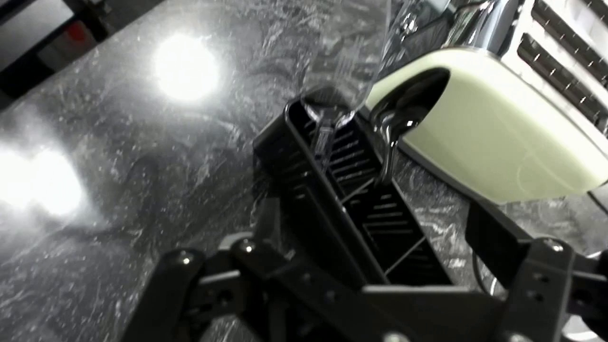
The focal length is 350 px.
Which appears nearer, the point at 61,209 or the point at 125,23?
the point at 61,209

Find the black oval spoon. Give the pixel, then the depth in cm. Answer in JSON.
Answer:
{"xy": [418, 95], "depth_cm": 28.1}

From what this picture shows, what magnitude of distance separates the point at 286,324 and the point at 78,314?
287mm

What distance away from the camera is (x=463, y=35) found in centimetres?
32.6

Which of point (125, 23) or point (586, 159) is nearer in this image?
point (586, 159)

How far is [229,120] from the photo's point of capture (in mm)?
376

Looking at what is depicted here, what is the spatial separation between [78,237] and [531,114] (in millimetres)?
422

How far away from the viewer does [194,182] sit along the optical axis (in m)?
0.354

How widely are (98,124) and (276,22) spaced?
22.6 centimetres

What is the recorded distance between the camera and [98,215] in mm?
317

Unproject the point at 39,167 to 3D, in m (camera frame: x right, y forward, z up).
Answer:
(-0.233, 0.304, 0.003)

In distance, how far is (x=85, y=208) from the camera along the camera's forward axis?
1.028 feet

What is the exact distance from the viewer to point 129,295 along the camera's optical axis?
0.317 meters

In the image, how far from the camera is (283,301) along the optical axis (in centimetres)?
9.2

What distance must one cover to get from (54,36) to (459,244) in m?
0.557

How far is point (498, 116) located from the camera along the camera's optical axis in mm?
337

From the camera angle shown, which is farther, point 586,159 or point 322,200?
point 586,159

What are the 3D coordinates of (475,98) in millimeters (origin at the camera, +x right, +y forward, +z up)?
(160, 331, 70)

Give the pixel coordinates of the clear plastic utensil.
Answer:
(344, 66)
